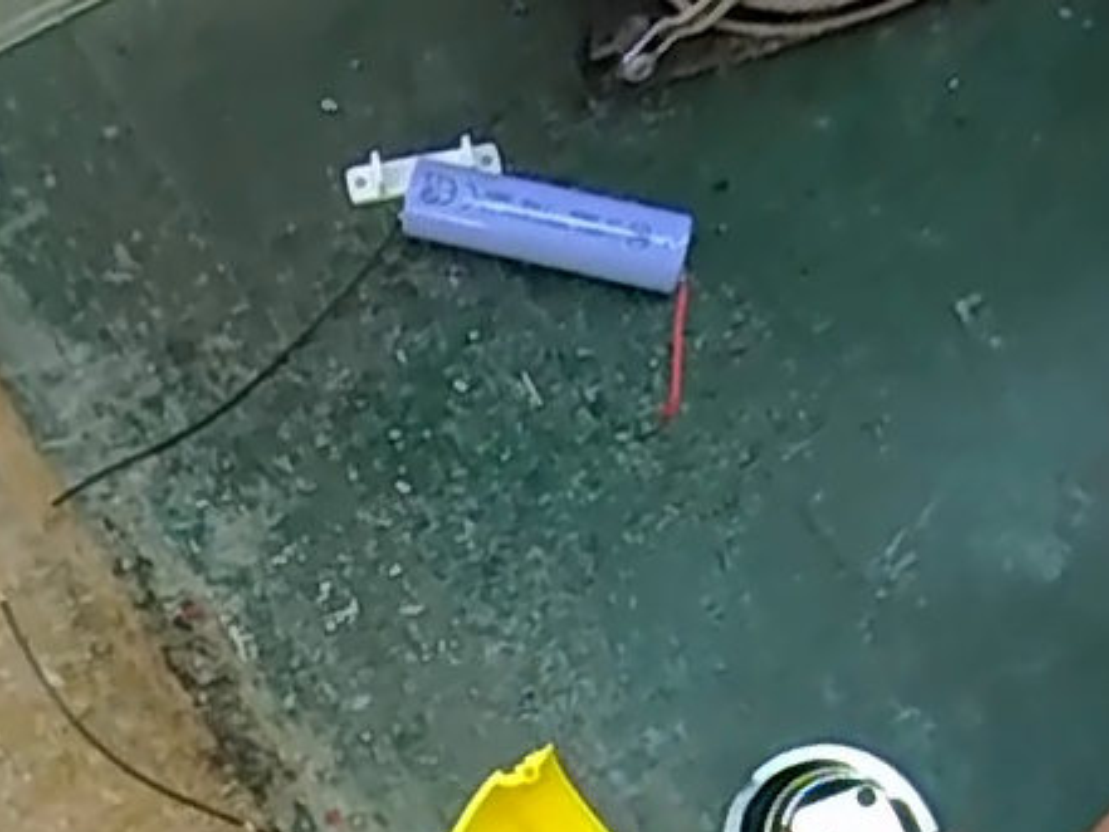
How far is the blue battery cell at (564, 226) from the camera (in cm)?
32.3
